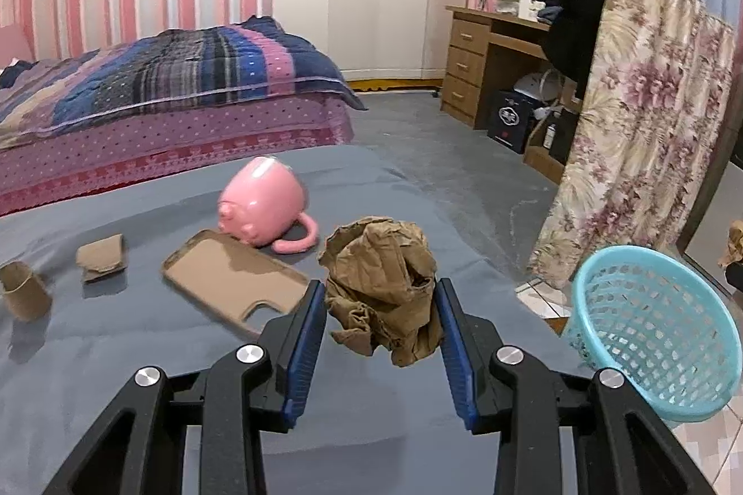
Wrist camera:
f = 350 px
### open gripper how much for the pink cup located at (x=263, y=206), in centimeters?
10.0

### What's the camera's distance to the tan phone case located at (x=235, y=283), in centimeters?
29.0

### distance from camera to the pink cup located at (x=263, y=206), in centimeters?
31.2

